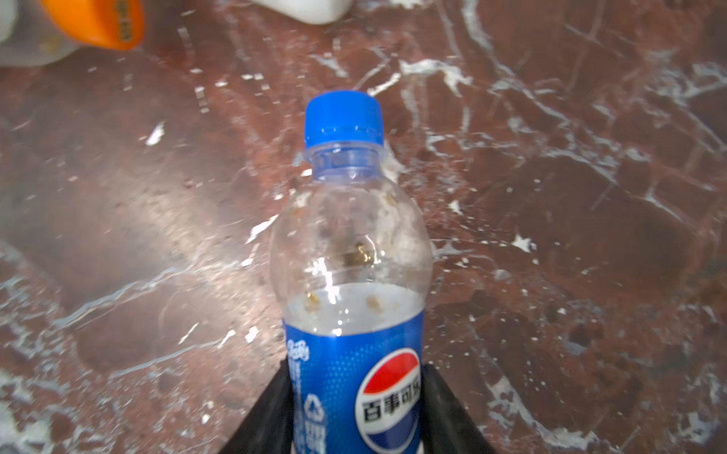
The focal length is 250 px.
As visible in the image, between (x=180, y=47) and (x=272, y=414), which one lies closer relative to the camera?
(x=272, y=414)

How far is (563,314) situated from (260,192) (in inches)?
8.11

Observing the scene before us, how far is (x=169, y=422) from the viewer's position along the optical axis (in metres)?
0.151

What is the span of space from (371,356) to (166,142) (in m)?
0.150

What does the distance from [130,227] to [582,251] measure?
0.898 ft

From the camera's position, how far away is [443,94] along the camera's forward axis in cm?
15.1

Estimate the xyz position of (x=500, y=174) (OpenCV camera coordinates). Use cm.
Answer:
(9.1, -3.1, 15.8)

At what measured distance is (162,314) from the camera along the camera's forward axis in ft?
0.482

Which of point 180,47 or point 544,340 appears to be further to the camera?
point 544,340

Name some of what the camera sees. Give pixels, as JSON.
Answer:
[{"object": "blue-capped bottle", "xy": [350, 243]}]

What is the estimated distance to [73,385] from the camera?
0.145m

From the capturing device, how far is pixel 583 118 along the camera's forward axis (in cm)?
15.9

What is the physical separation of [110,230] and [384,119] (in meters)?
0.165

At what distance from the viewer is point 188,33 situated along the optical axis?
13.8 cm

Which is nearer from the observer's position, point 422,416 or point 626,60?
point 422,416

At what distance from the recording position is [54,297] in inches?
5.57

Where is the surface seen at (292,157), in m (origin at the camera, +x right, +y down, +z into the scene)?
(-0.035, -0.038, 0.147)

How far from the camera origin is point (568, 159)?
16.1cm
